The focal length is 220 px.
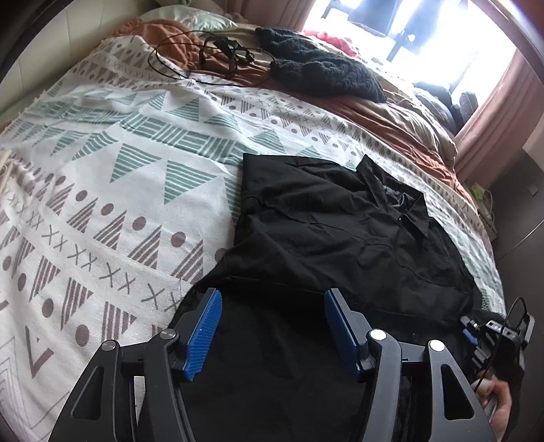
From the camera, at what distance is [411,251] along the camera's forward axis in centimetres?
28.5

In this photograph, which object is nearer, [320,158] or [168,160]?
[168,160]

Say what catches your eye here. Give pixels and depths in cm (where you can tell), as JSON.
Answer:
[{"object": "patterned bedspread", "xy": [95, 175], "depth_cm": 18.7}, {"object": "pillow", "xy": [186, 18]}, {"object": "dark knit garment", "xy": [322, 70], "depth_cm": 49.3}, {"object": "large black collared shirt", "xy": [339, 231], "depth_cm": 22.1}]

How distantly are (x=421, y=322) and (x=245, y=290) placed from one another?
21.6cm

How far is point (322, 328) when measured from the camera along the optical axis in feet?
0.535

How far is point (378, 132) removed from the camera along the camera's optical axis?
573 mm

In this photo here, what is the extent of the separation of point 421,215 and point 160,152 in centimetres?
46.6

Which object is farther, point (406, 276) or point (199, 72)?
point (199, 72)

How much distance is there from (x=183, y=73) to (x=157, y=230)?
19.62 inches

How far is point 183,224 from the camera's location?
0.197 m

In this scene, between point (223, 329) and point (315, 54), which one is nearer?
point (223, 329)

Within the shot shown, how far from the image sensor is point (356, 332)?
71mm

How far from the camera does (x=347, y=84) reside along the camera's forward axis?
0.546 meters

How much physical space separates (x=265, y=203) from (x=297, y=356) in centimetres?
14.7

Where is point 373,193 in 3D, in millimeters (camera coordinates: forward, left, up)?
(317, -164, 47)

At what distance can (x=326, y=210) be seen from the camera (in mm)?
251

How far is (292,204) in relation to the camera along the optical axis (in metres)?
0.230

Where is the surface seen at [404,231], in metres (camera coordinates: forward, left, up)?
(0.301, -0.217, -0.014)
